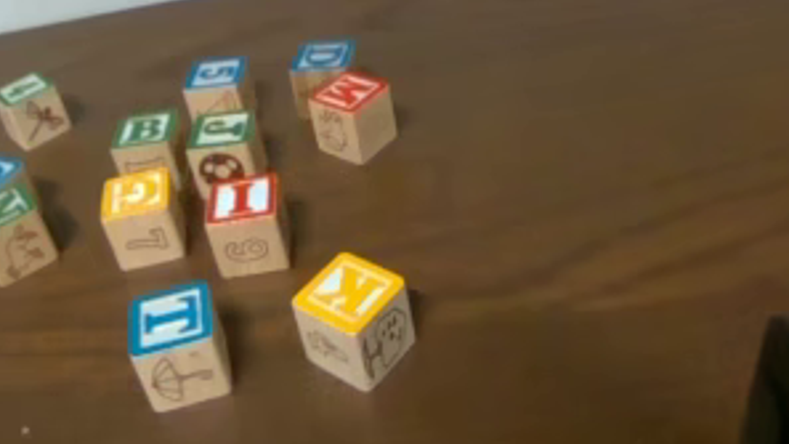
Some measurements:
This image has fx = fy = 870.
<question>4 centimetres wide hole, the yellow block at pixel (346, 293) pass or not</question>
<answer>Yes.</answer>
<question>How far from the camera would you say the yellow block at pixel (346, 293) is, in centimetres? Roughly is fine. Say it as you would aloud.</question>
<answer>Thirty centimetres.</answer>
